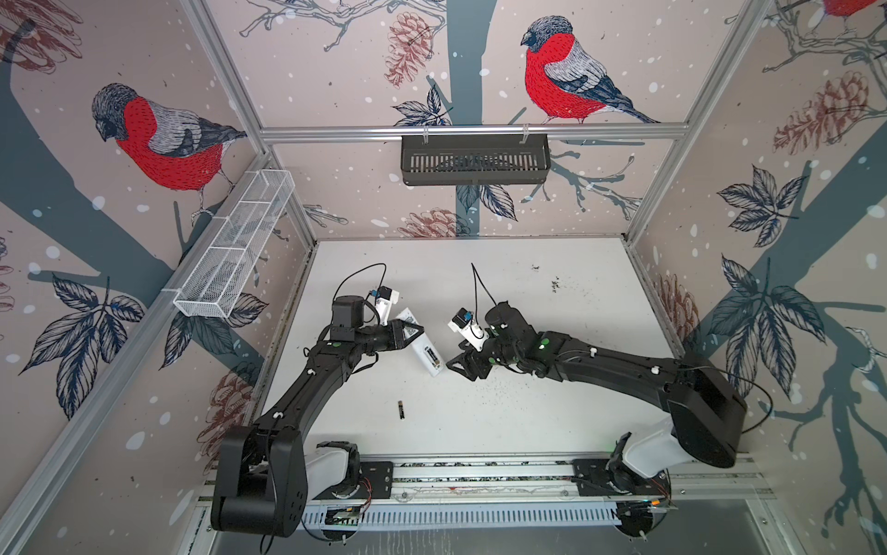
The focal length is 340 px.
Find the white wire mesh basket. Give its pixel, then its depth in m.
(214, 289), 0.720 m
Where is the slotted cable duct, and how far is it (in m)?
(371, 516), 0.711 m
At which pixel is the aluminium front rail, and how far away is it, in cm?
(461, 479), 76.1 cm
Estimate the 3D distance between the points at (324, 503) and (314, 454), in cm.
24.0
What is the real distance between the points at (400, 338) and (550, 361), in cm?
34.1
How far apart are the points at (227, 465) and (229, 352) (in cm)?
53.2
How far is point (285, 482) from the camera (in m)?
0.409
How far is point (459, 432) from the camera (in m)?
0.826
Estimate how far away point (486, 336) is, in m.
0.757
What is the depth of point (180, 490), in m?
0.695
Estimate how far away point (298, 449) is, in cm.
43.0
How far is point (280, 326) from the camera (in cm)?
109.1
